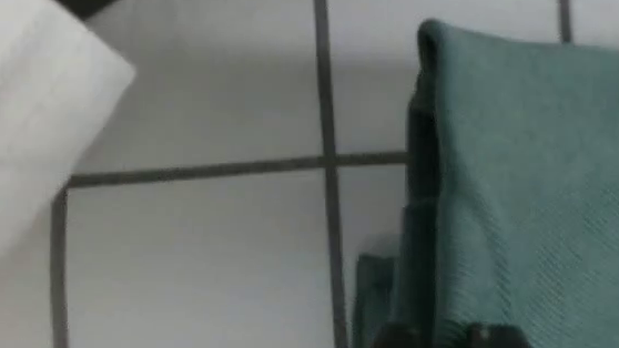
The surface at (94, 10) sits 177 mm from the camera.
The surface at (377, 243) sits 178 mm from the camera.
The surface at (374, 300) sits 173 mm from the camera.
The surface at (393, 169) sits 180 mm from the camera.
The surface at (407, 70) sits 183 mm from the camera.
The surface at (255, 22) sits 185 mm from the camera.
